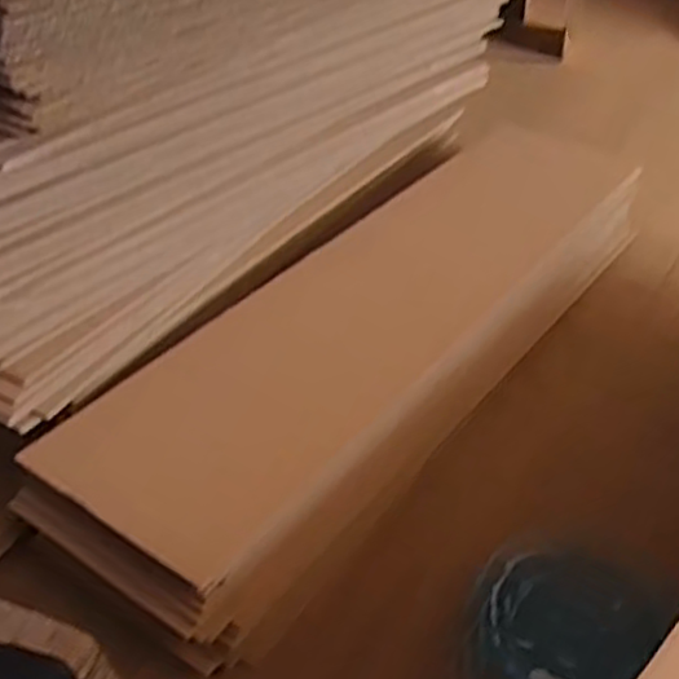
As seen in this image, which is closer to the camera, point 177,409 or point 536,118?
point 177,409

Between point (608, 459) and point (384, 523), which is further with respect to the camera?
point (608, 459)

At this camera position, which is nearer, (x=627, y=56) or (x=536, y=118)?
(x=536, y=118)

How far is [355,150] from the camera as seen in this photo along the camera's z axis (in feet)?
4.232

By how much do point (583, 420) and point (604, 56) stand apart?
1167 mm

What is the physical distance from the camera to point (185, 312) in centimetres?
107.9

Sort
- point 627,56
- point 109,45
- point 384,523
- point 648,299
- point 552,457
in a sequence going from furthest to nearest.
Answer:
point 627,56
point 648,299
point 552,457
point 384,523
point 109,45

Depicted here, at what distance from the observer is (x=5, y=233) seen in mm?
894

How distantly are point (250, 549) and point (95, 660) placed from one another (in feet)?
0.533

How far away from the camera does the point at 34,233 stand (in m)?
0.922

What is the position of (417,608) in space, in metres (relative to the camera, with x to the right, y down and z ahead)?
(0.080, 0.276, 0.878)

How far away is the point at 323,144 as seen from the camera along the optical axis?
123.3cm

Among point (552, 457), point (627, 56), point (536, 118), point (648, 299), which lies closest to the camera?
point (552, 457)

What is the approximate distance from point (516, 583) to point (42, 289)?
0.597m

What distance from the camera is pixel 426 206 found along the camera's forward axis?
1.298 metres

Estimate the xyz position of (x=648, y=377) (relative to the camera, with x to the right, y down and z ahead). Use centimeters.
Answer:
(42.2, 5.1, 114.1)

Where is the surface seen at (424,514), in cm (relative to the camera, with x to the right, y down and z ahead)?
(9.4, 19.1, 93.5)

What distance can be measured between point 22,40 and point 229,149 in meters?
0.358

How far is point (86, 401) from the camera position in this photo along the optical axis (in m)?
0.948

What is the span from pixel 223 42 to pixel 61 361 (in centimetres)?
39.5

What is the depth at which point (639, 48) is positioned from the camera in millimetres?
1958

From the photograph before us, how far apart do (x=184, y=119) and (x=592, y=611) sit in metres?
0.705

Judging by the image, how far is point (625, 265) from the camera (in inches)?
52.24
